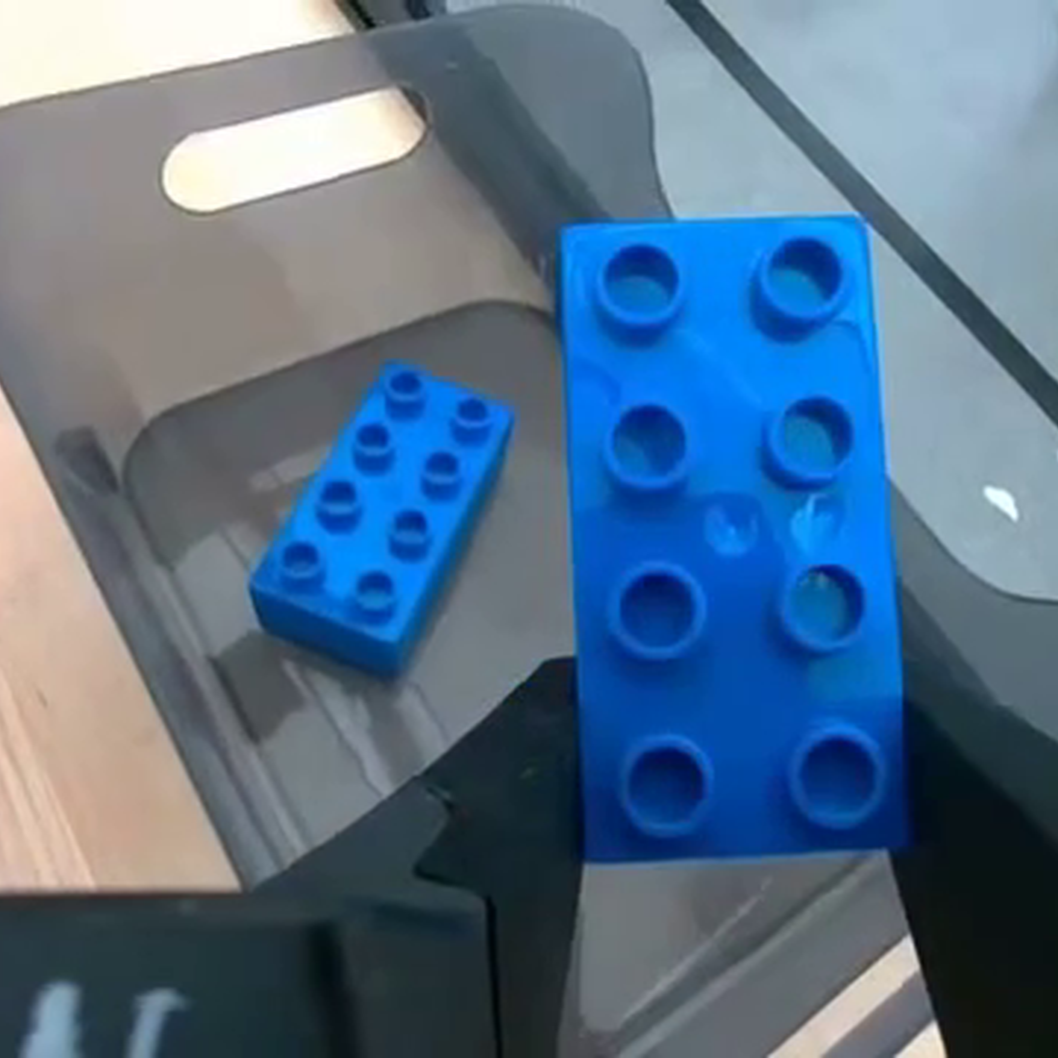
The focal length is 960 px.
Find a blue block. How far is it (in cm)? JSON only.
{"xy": [727, 468], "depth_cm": 9.5}
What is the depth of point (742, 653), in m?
0.092
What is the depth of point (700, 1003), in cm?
18.6
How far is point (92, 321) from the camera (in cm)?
18.7
